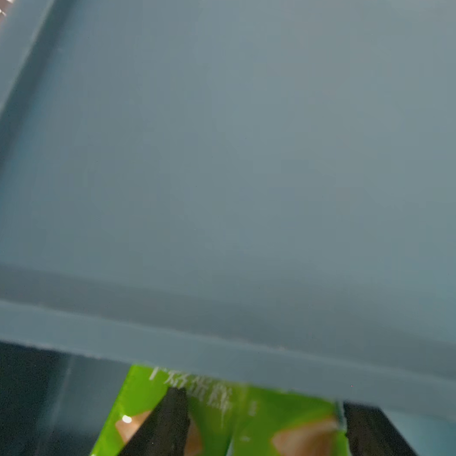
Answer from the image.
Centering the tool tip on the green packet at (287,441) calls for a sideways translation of 1.3 centimetres right.
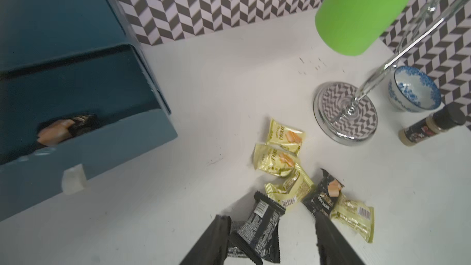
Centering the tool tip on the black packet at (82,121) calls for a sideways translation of 26.6 centimetres left.
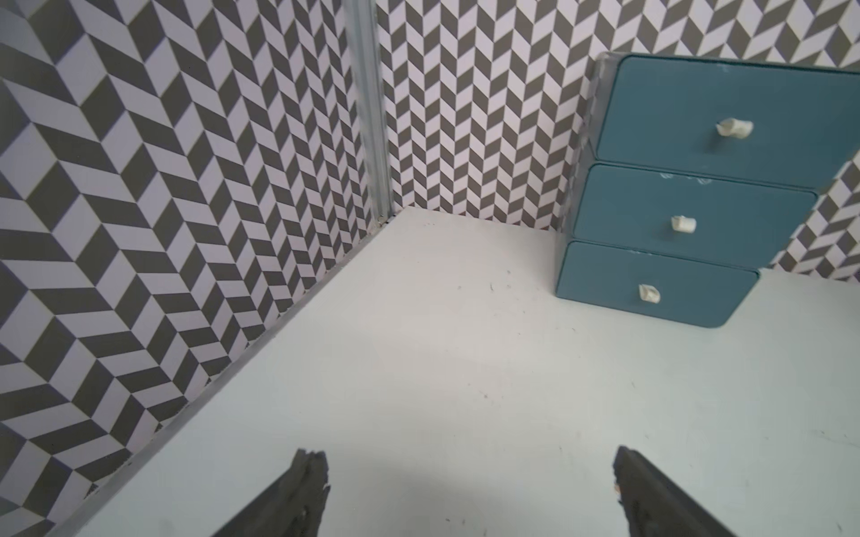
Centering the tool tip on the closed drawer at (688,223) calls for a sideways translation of 21.9 centimetres right.
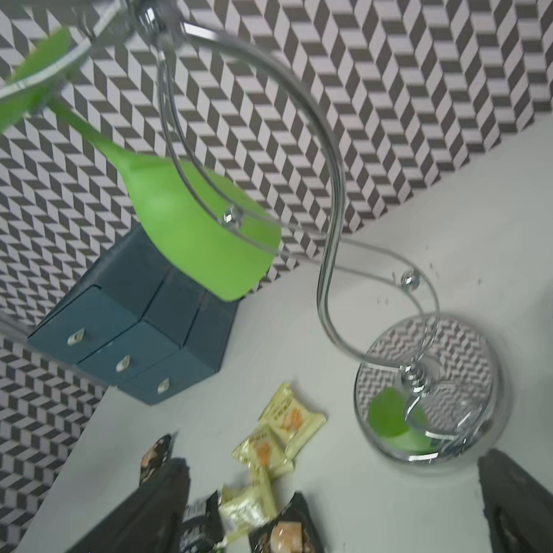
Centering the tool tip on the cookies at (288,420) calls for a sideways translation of 3.2 centimetres left.
